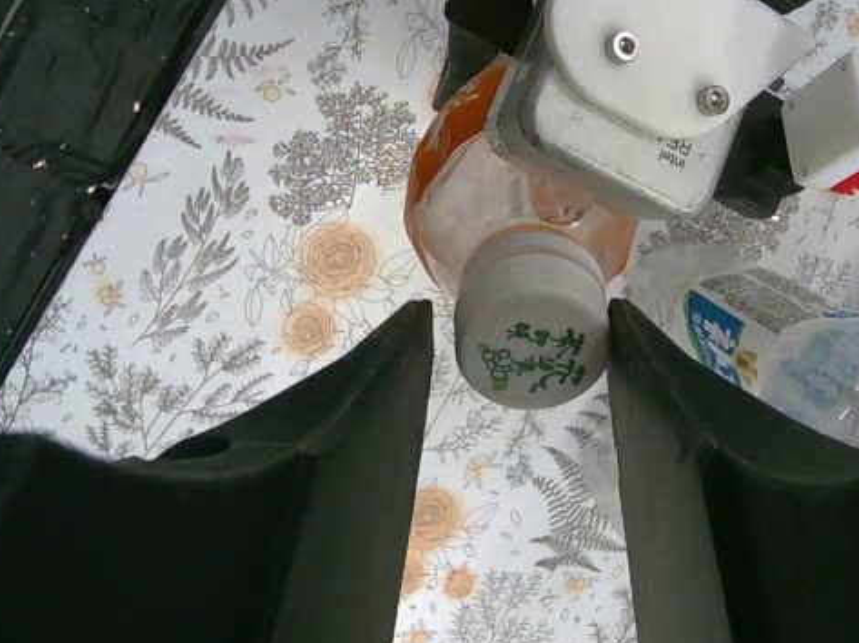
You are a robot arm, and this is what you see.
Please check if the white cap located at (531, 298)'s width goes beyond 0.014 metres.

Yes.

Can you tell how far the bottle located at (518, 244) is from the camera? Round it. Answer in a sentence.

From the lens, the bottle located at (518, 244) is about 0.14 metres away.

